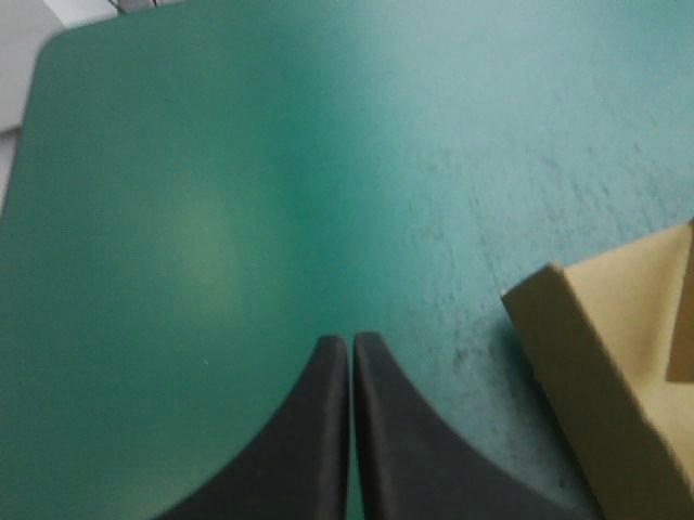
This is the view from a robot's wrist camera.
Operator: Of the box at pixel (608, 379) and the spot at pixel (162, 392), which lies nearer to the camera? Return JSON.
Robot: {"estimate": "box at pixel (608, 379)"}
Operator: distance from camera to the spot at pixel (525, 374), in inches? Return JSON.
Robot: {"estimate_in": 11.4}
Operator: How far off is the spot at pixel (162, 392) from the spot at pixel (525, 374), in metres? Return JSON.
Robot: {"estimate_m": 0.211}
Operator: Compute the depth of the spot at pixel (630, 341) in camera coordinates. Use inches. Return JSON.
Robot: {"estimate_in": 8.1}
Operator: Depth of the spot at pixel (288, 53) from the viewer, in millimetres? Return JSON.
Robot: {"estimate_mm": 422}
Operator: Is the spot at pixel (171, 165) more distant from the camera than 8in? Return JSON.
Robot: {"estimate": true}
